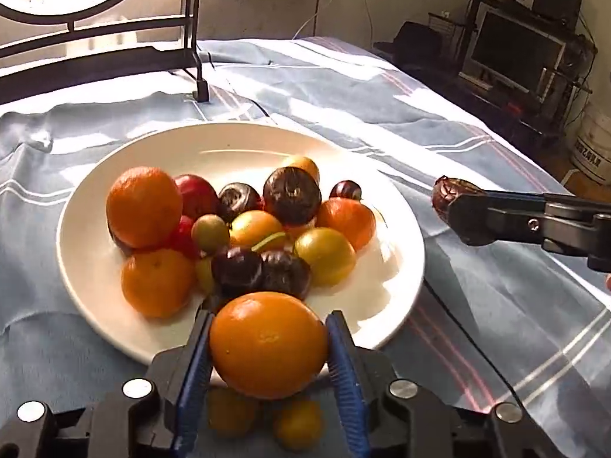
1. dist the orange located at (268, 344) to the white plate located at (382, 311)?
Approximately 13.0 cm
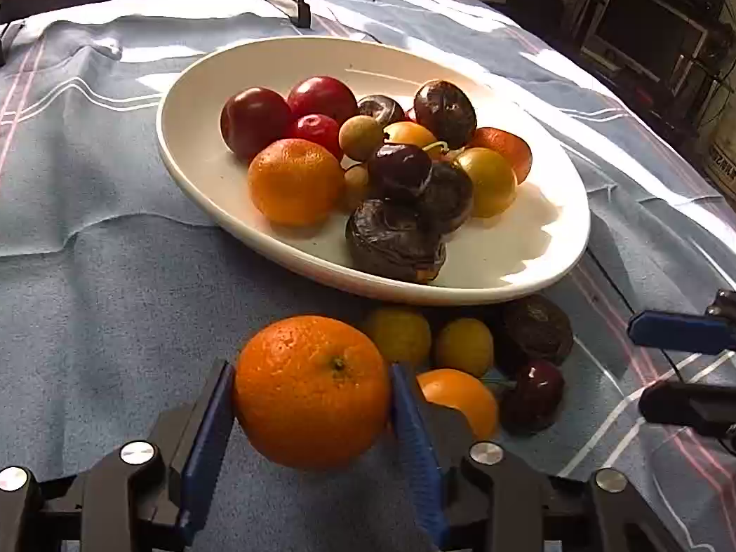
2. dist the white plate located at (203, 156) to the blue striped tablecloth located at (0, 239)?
Approximately 11.6 cm
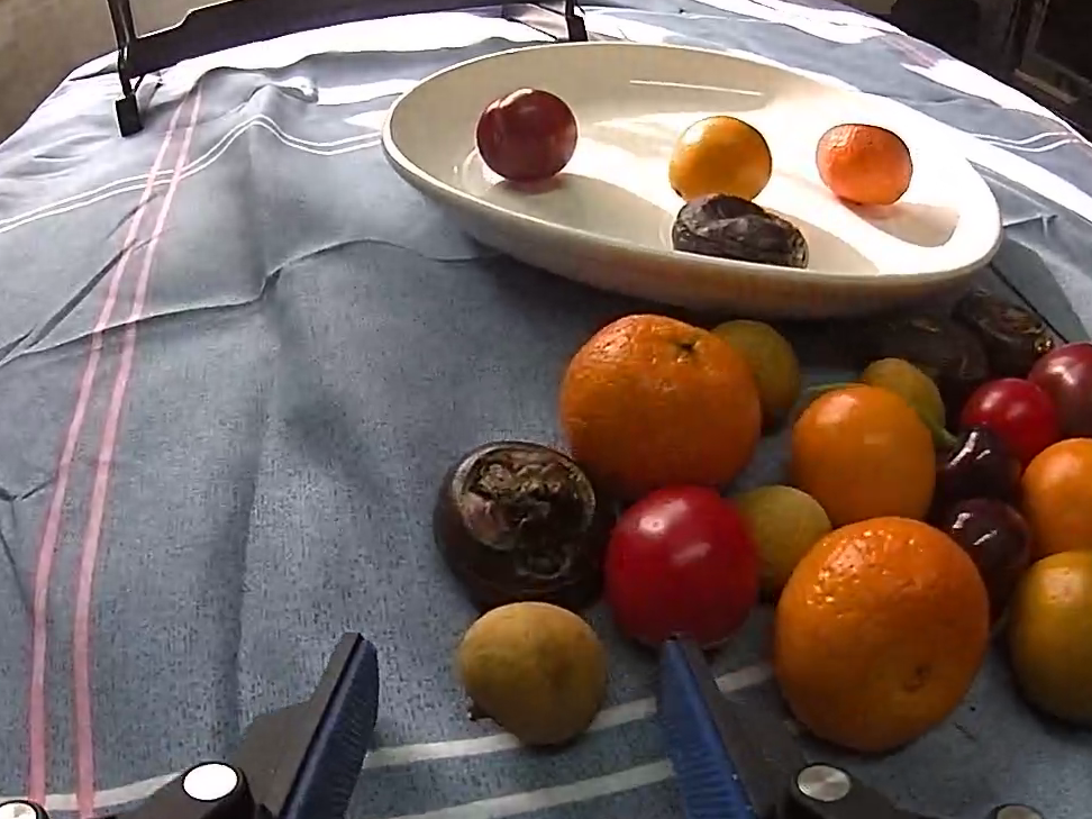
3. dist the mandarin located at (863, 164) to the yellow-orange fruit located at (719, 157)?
Approximately 7.0 cm
